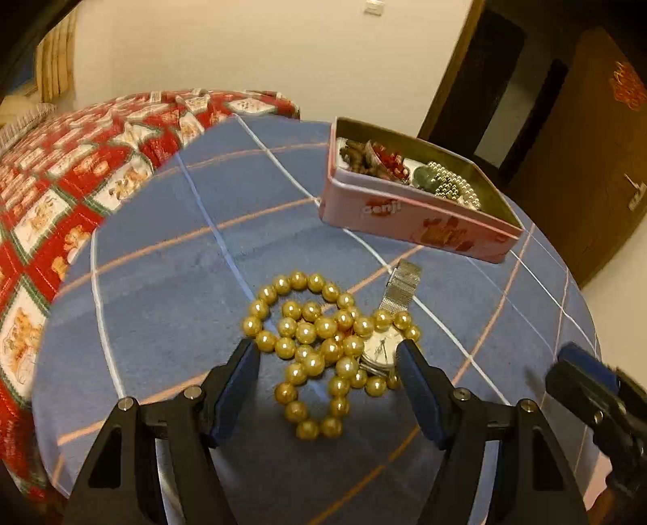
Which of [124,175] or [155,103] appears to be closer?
[124,175]

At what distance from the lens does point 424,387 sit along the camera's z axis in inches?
3.12

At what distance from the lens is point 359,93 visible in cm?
104.4

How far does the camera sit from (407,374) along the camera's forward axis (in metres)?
0.099

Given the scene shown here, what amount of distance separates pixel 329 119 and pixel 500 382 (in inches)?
56.70

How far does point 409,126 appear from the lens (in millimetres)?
1135

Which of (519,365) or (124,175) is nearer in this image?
(519,365)

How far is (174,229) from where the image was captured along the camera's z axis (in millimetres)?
148

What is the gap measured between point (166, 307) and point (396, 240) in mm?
173

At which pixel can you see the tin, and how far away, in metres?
(404,218), 0.183 metres

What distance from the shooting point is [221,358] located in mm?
112

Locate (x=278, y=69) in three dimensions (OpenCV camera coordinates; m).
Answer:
(-0.261, -1.138, 0.980)

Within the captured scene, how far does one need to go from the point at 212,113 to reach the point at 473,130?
121.75 inches

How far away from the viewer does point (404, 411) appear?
116mm

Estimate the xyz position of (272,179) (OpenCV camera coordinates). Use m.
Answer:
(-0.048, -0.089, 0.209)

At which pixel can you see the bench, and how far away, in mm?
[170,226], 148 mm

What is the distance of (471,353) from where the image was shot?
146mm

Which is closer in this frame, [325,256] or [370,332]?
[370,332]

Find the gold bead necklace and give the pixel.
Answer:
(320, 339)

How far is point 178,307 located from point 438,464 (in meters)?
0.169
